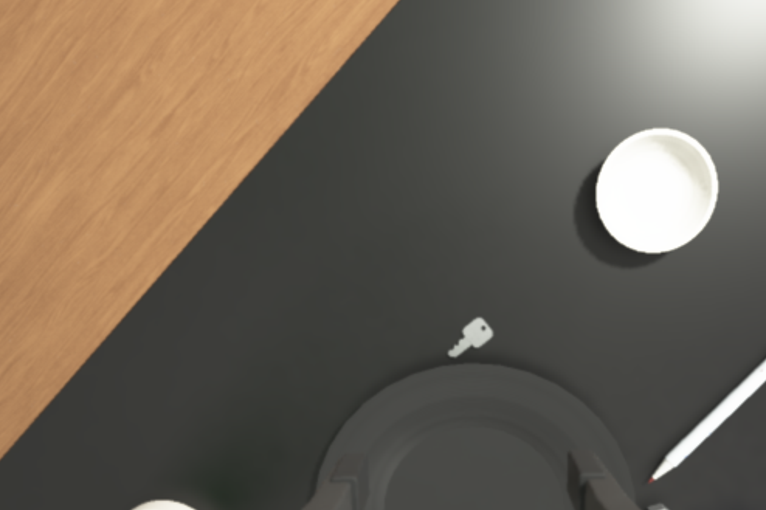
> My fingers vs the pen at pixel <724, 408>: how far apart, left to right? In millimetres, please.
right by 199
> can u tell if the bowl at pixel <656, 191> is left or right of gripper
right
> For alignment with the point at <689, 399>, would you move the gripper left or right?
right
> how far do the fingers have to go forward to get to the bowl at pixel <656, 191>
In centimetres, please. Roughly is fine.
24
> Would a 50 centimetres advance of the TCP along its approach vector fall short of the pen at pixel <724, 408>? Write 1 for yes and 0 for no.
0
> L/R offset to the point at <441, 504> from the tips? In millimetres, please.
left by 20
